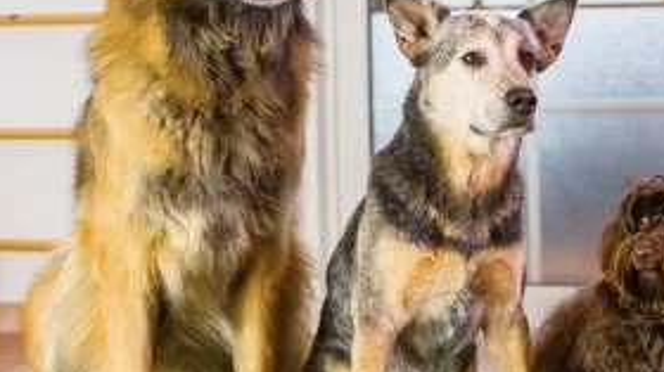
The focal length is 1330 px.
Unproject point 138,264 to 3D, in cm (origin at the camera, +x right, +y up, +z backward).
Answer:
(-30, -12, -210)

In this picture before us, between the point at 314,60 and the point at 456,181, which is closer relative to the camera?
the point at 456,181

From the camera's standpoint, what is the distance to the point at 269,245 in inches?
85.2

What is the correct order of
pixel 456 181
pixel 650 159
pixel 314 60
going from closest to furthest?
pixel 456 181 → pixel 314 60 → pixel 650 159

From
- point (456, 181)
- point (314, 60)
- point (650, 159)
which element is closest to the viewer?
point (456, 181)

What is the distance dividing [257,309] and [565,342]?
506mm

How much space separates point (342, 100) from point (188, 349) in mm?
1964

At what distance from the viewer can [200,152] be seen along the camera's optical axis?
2.06 metres

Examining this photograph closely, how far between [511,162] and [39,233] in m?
2.76

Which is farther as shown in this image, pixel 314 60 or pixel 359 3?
pixel 359 3

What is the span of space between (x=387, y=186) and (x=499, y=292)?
0.23 metres

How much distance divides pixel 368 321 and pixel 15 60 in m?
2.72

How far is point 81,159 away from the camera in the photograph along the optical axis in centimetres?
229

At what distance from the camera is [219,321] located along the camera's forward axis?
7.23ft

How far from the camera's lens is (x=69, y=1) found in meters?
4.26

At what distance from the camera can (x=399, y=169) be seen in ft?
6.44

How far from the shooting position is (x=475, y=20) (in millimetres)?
1900

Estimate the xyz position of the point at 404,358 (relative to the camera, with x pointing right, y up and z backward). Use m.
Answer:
(0.11, -0.27, -2.06)

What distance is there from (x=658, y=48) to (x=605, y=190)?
47 cm

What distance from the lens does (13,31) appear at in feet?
14.3

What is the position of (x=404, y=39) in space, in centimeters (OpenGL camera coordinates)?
(11, 22, -200)

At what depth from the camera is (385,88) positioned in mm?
4263

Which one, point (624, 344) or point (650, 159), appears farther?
point (650, 159)
